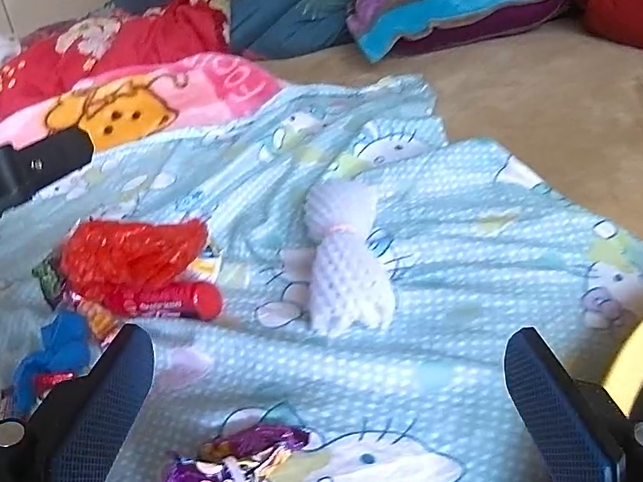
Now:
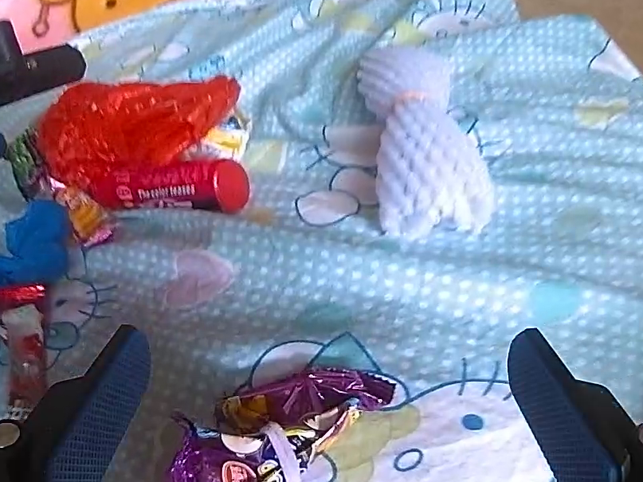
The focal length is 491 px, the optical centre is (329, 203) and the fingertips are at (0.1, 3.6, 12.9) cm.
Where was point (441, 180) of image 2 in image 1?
[349, 295]
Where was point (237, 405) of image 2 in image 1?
[210, 449]
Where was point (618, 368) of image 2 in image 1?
[484, 421]
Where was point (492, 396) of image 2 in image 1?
[383, 442]
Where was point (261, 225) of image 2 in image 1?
[229, 329]
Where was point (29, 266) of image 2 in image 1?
[61, 359]
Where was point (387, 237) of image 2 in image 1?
[318, 334]
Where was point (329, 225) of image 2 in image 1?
[278, 327]
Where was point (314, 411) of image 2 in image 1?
[257, 450]
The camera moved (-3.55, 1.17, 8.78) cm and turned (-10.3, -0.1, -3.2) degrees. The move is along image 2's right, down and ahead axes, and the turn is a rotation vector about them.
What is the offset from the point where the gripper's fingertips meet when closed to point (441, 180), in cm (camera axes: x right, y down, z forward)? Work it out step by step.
Match in image 1: (349, 295)
Lens distortion: small
Without the rotation = (349, 295) rotated by (10.3, 0.1, 3.2) degrees = (347, 207)
Shift in x = 347 - 441 = -94 px
Pixels from centre = 347 - 329 = 18 px
Depth = (focal length * move right - pixels from centre * move ahead) / shift = (491 * (-3.55) - 18 * 8.78) / (-94) = (-1743.05 - 158.04) / (-94) = -1901.09 / (-94) = 20.2 cm
Right of the camera = (x - centre x) * depth / focal length = (441 - 329) * 20.2 / 491 = 4.6 cm
Down from the camera = (y - centre y) * depth / focal length = (180 - 203) * 20.2 / 491 = -0.9 cm
From the fingertips = (right, down, depth) - fingertips = (4.6, -0.9, 20.2) - (0.1, 3.6, 12.9) = (4.5, -4.5, 7.3) cm
Between the fingers? no
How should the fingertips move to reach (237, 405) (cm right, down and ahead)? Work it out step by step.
Match in image 1: (210, 449)
Lens distortion: too large to triangulate
Estimated depth ≈ 15.7 cm
Right of the camera ≈ -3.2 cm
Down from the camera ≈ 7.0 cm
From the fingertips = (right, down, depth) - fingertips = (-3.2, 7.0, 15.7) - (0.1, 3.6, 12.9) = (-3.3, 3.4, 2.8) cm
Between the fingers? no
